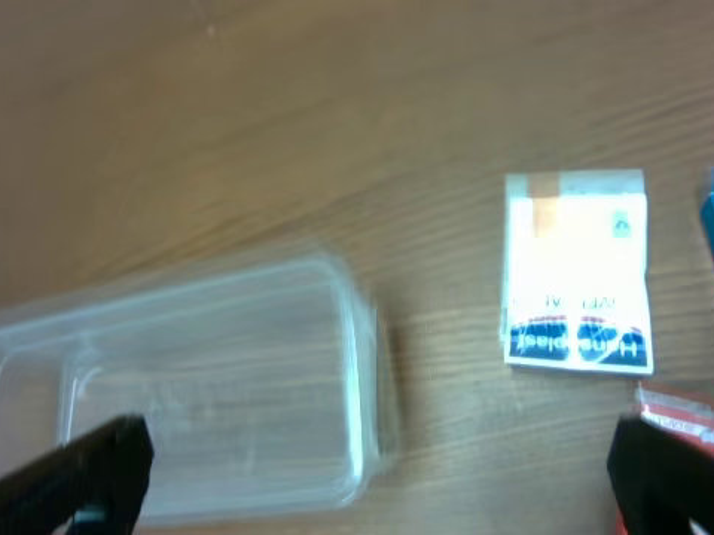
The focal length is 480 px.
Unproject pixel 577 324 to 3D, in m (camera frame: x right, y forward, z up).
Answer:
(0.128, 0.275, -0.033)

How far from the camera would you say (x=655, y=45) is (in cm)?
35.0

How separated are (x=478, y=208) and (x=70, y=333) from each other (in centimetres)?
32.1

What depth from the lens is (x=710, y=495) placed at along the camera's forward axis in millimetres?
64

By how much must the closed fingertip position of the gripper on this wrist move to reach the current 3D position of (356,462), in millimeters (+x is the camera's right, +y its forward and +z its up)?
(-3, 138, -60)

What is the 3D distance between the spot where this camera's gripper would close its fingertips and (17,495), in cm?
5.7

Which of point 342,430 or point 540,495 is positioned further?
point 342,430

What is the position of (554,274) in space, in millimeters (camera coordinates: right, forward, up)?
(120, 289, -4)

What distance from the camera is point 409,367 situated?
0.340m

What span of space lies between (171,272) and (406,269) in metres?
0.224

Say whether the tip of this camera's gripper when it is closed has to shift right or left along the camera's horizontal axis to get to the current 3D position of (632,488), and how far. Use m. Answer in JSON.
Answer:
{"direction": "right", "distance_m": 0.046}

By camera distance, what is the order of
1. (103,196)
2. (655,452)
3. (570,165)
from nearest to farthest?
(655,452) → (570,165) → (103,196)

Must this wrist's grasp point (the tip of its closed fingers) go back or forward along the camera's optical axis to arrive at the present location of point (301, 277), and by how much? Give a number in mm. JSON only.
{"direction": "forward", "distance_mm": 197}

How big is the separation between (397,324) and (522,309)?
0.097 metres

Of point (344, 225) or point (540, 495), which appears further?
point (344, 225)

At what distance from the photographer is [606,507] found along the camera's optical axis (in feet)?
0.896

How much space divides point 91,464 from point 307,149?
385 mm

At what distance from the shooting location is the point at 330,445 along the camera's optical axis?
343 millimetres

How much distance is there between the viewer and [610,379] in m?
0.293

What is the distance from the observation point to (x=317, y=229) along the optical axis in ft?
1.332

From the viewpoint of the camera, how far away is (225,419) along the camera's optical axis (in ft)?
1.246

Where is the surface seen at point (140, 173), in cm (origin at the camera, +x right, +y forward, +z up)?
(-22.4, 50.7, 9.8)

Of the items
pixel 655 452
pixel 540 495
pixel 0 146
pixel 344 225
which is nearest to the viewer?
pixel 655 452

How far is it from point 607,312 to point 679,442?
0.707 ft

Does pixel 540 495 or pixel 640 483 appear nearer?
pixel 640 483

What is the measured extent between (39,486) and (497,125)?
37.4 centimetres

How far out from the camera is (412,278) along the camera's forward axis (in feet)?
1.186
